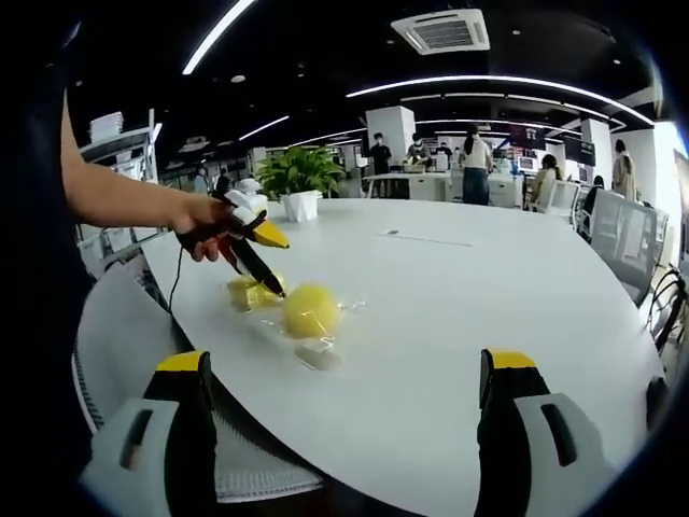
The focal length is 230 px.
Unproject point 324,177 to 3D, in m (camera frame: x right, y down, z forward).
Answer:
(-0.091, -0.329, 0.919)

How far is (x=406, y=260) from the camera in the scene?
49.5 cm

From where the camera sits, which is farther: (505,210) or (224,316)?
(505,210)

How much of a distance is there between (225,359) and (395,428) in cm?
23.2

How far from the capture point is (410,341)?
0.265m

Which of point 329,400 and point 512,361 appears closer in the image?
point 512,361

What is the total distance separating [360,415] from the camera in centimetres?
17.8

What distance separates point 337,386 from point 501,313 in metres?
0.254

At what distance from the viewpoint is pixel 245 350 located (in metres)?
0.274

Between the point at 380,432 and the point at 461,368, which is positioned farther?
the point at 461,368

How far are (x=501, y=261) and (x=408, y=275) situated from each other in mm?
229

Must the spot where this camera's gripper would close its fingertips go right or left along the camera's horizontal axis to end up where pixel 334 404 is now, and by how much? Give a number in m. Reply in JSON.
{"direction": "left", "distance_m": 0.023}

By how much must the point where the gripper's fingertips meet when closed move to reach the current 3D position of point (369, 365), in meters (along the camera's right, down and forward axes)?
(0.016, 0.072, 0.111)

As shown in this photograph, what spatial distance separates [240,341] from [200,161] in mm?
6481

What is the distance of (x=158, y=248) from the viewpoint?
94.9cm

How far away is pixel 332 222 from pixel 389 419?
0.777m

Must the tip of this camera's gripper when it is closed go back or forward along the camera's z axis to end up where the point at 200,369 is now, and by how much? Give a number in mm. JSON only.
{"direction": "back", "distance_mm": 49}

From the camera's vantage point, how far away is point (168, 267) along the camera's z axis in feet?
2.063

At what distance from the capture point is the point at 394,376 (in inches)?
8.59

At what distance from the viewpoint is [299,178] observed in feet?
2.843

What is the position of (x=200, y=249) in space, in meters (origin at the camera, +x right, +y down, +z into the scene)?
(-0.226, -0.009, 0.302)

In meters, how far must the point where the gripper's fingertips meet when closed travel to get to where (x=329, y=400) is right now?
0.120

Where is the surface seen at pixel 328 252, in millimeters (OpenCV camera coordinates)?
(-45, -6, 591)

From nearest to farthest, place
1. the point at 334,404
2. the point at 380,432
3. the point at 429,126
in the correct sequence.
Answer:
the point at 380,432 < the point at 334,404 < the point at 429,126

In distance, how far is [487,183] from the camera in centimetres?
225.2

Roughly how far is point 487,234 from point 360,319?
51.1cm

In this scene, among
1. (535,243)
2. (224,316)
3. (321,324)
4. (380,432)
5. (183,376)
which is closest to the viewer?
(183,376)
